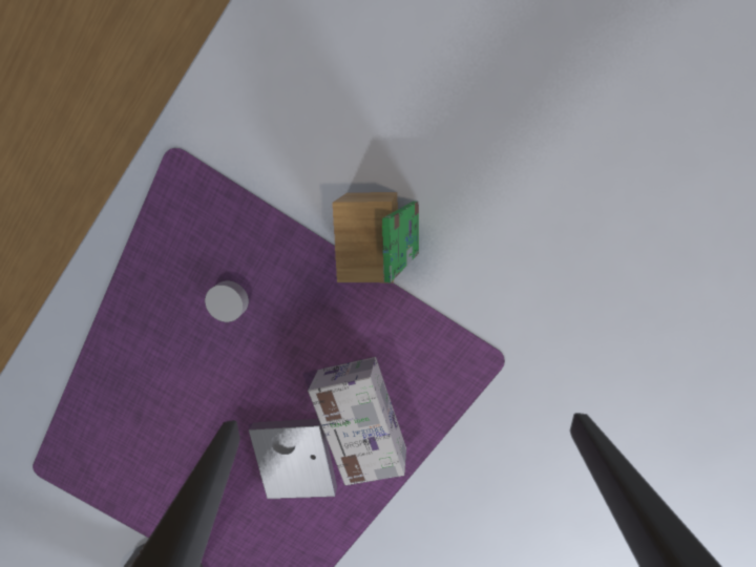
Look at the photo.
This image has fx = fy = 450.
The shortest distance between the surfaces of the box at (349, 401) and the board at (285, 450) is 1.3 cm.
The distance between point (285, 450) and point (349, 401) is 10.5 cm.
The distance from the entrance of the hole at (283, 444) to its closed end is 0.6 cm.
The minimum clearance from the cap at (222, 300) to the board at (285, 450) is 10.6 cm.
